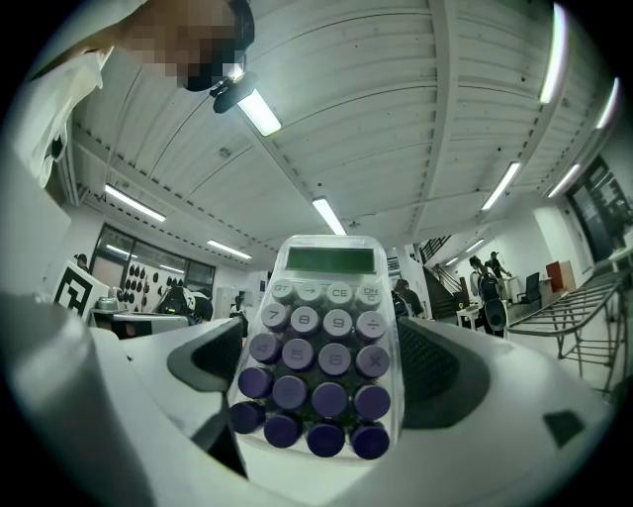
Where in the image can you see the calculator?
(321, 347)

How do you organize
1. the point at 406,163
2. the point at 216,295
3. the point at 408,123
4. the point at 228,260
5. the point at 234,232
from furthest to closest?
the point at 228,260, the point at 216,295, the point at 234,232, the point at 406,163, the point at 408,123

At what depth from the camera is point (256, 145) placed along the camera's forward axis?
1.238m

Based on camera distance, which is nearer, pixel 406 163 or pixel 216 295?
pixel 406 163

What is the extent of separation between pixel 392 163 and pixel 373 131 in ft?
1.947

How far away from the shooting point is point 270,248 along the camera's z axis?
13.853 ft

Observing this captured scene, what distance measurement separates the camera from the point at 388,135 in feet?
4.653

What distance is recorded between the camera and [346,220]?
3.067 meters

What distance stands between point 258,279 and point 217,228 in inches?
130.21

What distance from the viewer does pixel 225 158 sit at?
5.131 feet

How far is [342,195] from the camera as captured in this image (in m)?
2.400

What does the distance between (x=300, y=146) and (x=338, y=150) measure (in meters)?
0.471

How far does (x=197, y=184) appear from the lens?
1.846 metres

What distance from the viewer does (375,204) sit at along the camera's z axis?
2.640 meters

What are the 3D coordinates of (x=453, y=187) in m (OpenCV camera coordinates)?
(2.473, -1.126, 2.086)

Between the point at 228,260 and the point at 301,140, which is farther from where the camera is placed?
the point at 228,260

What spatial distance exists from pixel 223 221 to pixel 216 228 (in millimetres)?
206

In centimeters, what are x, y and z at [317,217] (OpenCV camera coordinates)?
(-2.0, -55.1, 257.9)
